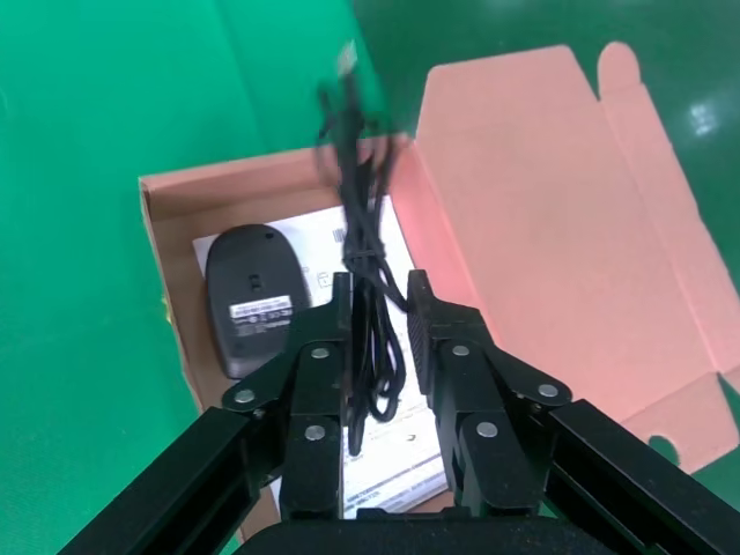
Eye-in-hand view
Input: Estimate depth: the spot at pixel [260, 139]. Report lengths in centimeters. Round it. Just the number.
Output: 37
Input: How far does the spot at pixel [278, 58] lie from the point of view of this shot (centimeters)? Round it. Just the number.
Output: 39
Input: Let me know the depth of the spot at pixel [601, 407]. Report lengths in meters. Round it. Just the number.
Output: 0.34
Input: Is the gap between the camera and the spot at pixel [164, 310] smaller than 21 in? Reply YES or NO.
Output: YES
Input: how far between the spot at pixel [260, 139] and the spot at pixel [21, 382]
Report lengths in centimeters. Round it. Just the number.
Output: 22
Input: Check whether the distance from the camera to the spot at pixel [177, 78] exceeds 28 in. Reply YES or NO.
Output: NO
